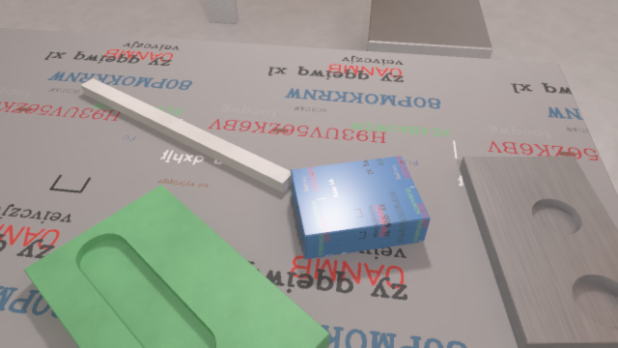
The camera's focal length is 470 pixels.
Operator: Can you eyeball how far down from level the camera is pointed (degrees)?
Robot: 45 degrees.
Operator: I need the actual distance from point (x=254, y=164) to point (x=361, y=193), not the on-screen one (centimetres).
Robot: 9.8 centimeters.
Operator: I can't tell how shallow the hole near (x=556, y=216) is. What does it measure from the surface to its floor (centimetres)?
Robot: 0.6 centimeters.
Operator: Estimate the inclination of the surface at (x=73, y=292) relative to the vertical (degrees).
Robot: 90 degrees.
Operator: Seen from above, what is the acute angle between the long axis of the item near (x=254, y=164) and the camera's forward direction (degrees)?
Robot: 56 degrees.
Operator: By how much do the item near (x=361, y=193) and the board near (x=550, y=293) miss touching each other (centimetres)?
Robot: 4.4 centimeters.
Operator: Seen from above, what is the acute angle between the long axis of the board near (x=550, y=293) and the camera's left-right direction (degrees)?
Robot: 90 degrees.
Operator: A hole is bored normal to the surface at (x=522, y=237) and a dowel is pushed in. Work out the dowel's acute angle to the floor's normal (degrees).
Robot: 0 degrees.
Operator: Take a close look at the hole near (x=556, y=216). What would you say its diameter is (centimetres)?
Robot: 3.4 centimeters.
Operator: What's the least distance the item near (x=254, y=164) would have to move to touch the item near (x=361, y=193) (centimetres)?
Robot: 0.6 centimeters.
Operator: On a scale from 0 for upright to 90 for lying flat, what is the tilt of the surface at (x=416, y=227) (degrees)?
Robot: 0 degrees.
